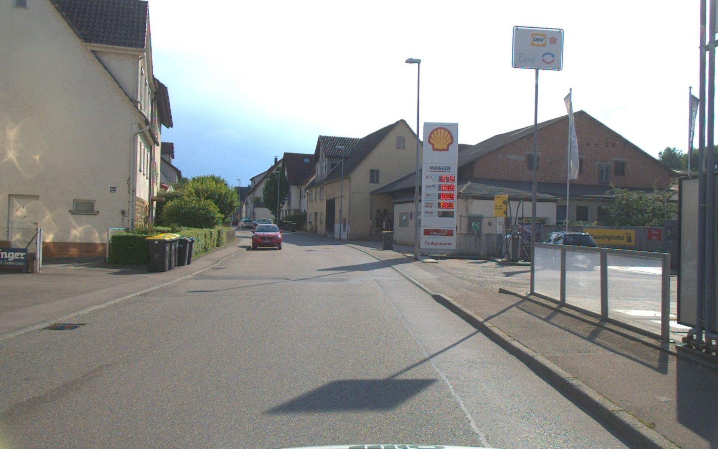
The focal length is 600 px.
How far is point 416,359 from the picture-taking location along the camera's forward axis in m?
6.91

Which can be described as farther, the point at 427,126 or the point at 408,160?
the point at 408,160

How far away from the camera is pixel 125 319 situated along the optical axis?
987 centimetres

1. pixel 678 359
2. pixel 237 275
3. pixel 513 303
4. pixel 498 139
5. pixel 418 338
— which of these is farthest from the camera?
pixel 498 139

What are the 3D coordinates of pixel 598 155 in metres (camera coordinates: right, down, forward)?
(18.70, -5.02, 48.42)

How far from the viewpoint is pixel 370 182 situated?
5669 cm

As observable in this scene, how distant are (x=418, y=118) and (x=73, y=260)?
14.4 meters

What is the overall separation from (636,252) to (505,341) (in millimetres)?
2098

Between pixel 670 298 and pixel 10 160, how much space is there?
73.5 ft

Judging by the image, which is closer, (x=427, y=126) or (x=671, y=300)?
(x=671, y=300)

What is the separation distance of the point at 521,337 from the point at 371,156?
1946 inches

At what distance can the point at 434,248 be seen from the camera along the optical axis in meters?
29.2

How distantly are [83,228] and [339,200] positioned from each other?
38419 millimetres

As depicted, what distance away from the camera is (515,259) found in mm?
25915

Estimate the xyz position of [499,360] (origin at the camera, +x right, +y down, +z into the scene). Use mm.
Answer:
(1539, 1522, 6928)

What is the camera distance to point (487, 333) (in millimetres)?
8655

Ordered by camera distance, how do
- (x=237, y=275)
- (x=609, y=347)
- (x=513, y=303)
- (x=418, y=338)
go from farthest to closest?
1. (x=237, y=275)
2. (x=513, y=303)
3. (x=418, y=338)
4. (x=609, y=347)

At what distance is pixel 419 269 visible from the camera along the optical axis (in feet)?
68.4

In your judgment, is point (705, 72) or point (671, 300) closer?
point (705, 72)

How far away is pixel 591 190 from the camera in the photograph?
4365cm

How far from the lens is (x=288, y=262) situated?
25093 millimetres

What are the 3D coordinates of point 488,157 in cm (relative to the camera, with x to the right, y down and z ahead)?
(932, -458, 4568)

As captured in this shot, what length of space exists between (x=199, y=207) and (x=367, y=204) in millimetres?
24177
